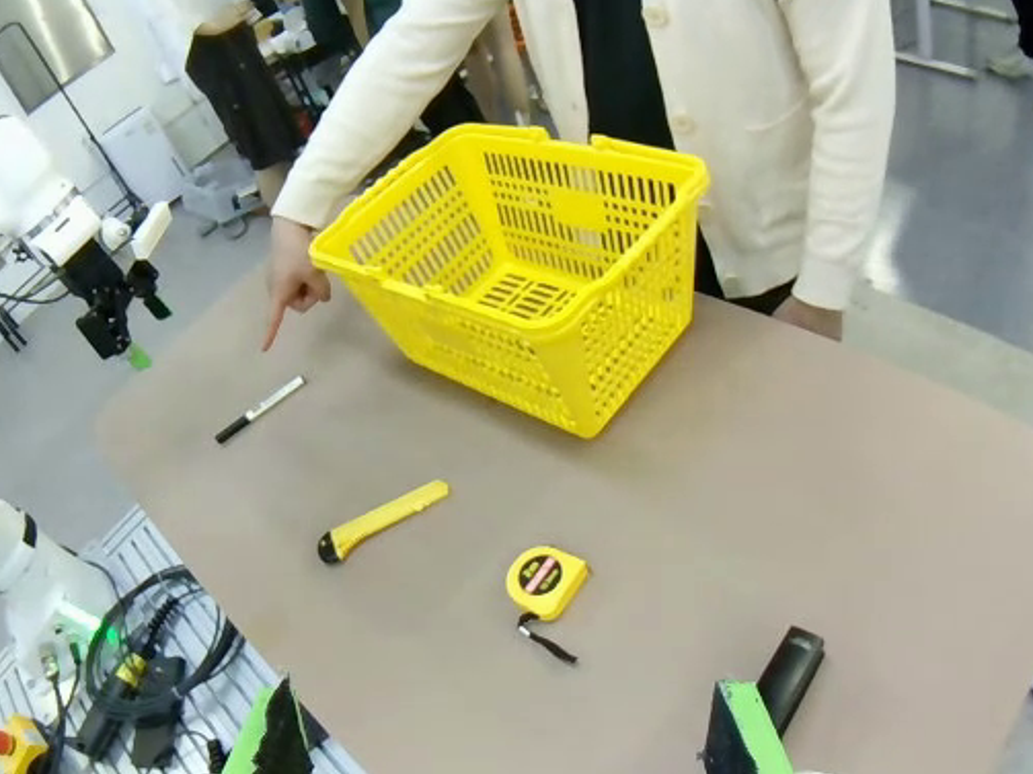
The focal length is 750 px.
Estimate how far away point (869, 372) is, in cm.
66.2
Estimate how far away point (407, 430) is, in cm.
81.2
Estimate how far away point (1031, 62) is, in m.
2.36
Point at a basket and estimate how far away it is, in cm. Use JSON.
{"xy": [530, 267], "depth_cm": 90.2}
